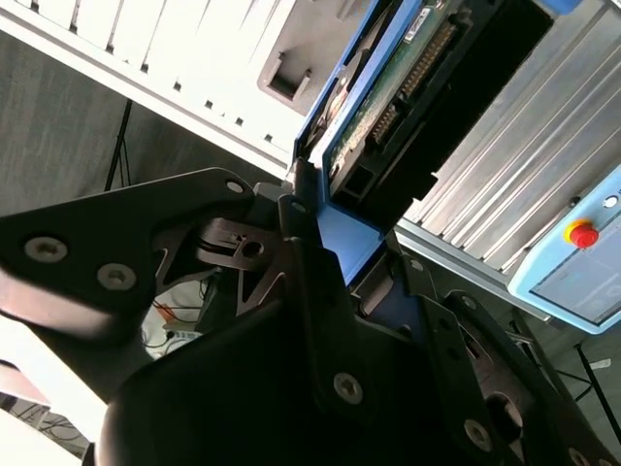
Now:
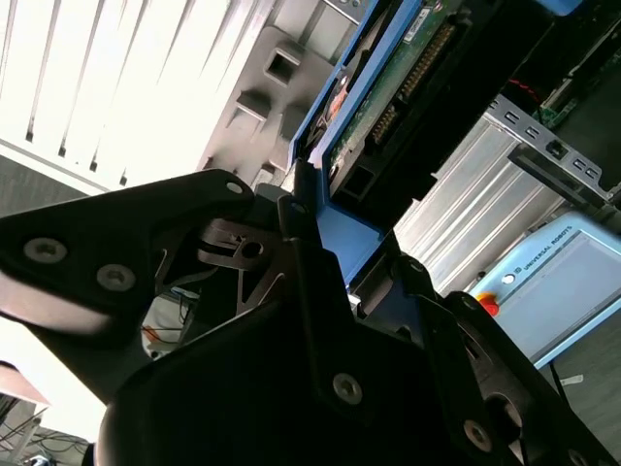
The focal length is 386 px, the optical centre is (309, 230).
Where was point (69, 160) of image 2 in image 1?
[117, 57]
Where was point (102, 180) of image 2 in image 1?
[152, 83]
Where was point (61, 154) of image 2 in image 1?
[108, 50]
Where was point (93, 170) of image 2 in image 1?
[144, 71]
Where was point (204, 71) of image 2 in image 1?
out of view
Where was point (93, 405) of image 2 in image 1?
on the gripper
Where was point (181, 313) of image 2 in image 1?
[201, 288]
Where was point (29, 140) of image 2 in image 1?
[71, 31]
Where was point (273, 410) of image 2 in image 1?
on the gripper
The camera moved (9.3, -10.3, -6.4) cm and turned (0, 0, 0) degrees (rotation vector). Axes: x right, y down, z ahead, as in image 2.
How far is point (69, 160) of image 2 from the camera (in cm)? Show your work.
In image 1: (117, 57)
Lens distortion: small
Corrected for the turn = (117, 57) rotated by (0, 0, 0) degrees = (117, 57)
Shift in y = 57 - 160 = -103 px
Pixels from centre = 57 - 230 = -173 px
Depth = (focal length * move down - pixels from centre * move ahead) / shift = (386 * (-10.3) - (-173) * (-6.4)) / (-103) = (-3975.8 - 1107.2) / (-103) = -5083 / (-103) = 49.3 cm
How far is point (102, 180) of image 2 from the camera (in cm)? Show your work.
In image 1: (152, 83)
Lens distortion: small
Corrected for the turn = (152, 83) rotated by (0, 0, 0) degrees = (152, 83)
Shift in y = 83 - 180 = -97 px
Pixels from centre = 83 - 230 = -147 px
Depth = (focal length * move down - pixels from centre * move ahead) / shift = (386 * (-10.3) - (-147) * (-6.4)) / (-97) = (-3975.8 - 940.8) / (-97) = -4916.6 / (-97) = 50.7 cm
